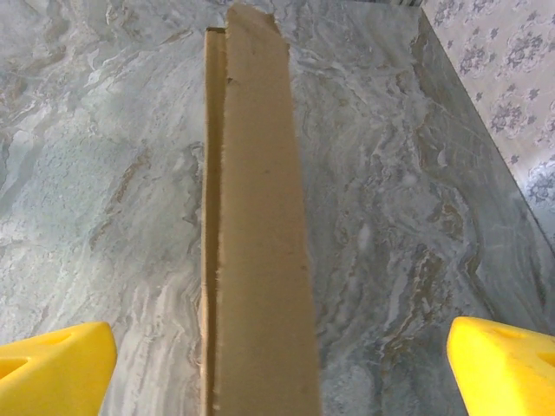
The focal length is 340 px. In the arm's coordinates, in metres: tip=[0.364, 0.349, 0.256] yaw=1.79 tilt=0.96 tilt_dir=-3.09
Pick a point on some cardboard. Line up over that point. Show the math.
Cardboard: pixel (258, 337)
Where the gripper would land: (248, 357)
Offset right in the picture ~ 0.005 m
Offset up in the picture ~ 0.009 m
Picture right, in the arm's axes = (cos(yaw), sin(yaw)) = (cos(1.79), sin(1.79)) = (-0.217, 0.976)
Picture up, in the arm's axes = (-sin(yaw), cos(yaw)) = (-0.976, -0.217)
Move = offset right * picture right + offset up * picture up = 0.005 * (-0.217, 0.976) + 0.009 * (-0.976, -0.217) = (-0.010, 0.003) m
Target = tip + move = (0.364, 0.349) + (-0.010, 0.003) = (0.354, 0.352) m
Distance to move = sqrt((-0.010)**2 + 0.003**2) = 0.010 m
Lined up before moving (within 0.02 m)? 0.010 < 0.02, so yes
